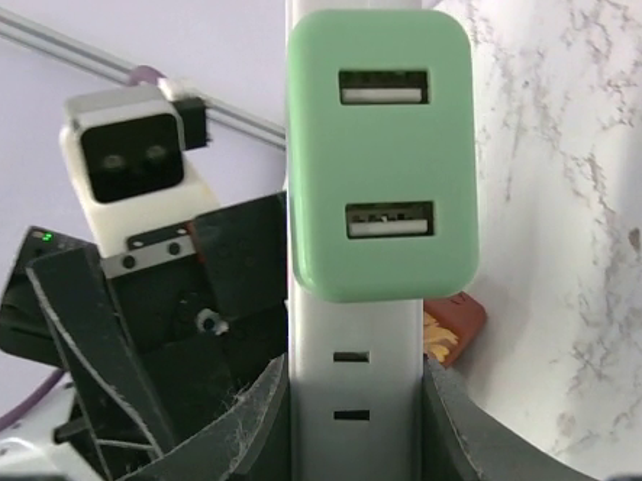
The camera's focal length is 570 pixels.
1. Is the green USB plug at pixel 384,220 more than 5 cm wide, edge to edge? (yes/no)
No
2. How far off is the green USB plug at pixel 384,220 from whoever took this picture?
Approx. 4 in
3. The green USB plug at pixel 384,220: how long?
Approx. 2 in
